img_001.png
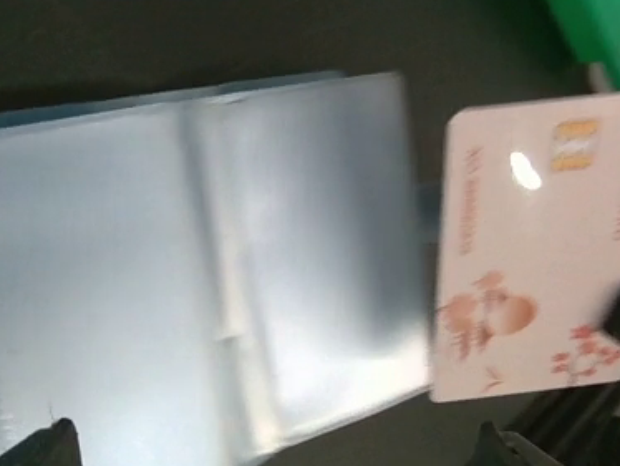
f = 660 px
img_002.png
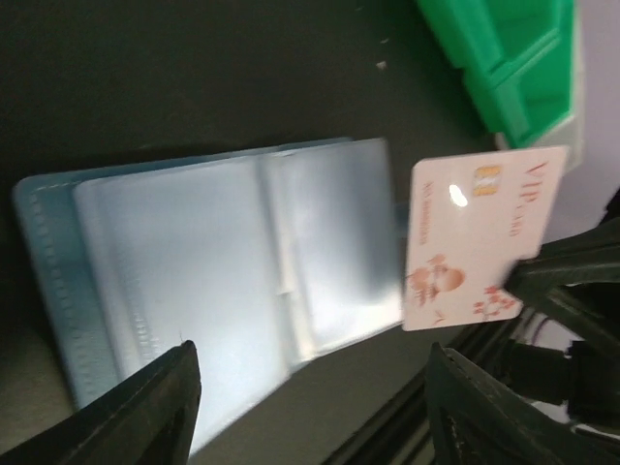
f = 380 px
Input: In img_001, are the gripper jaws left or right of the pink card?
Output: Left.
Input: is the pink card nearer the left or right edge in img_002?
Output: Right.
